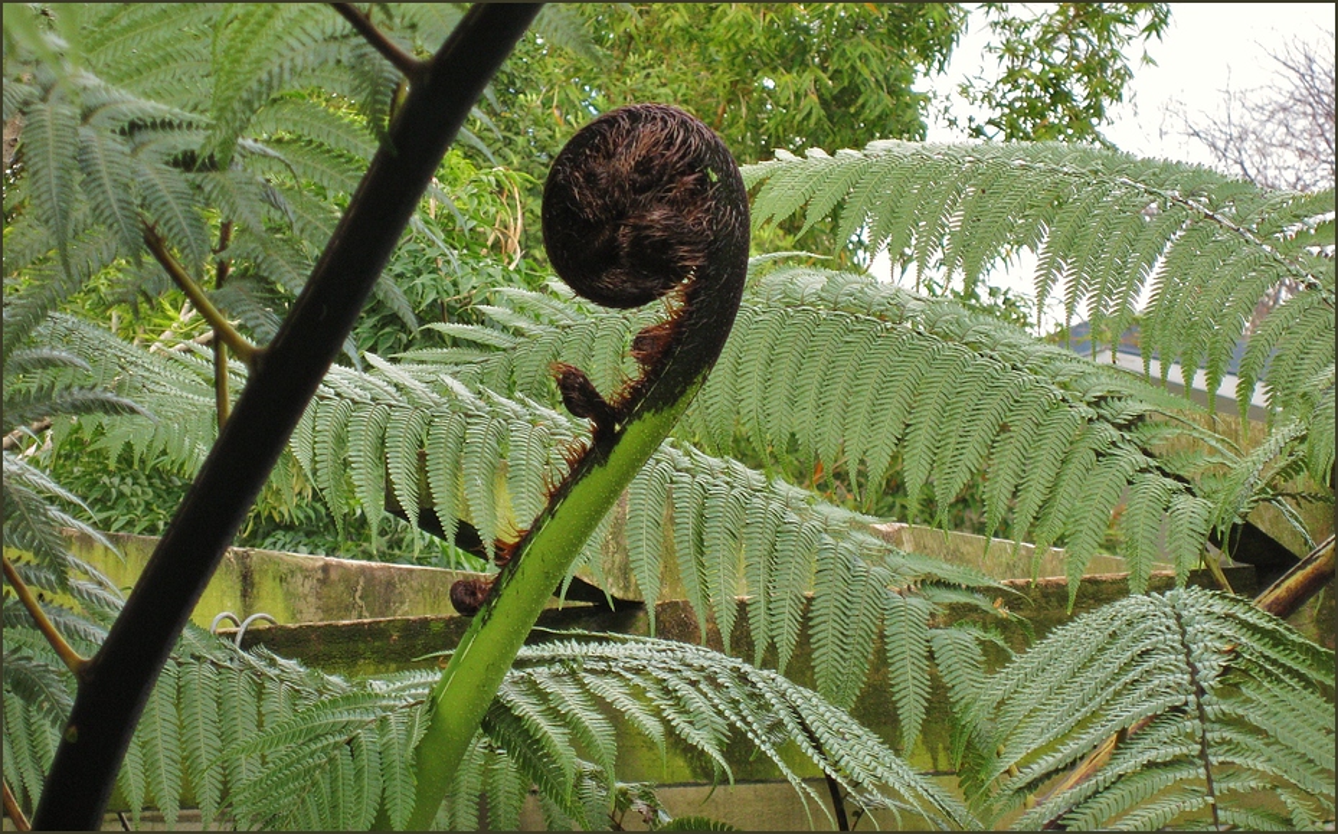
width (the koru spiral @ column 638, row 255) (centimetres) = 13.3
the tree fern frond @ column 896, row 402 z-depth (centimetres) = 146.1
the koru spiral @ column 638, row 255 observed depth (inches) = 39.1
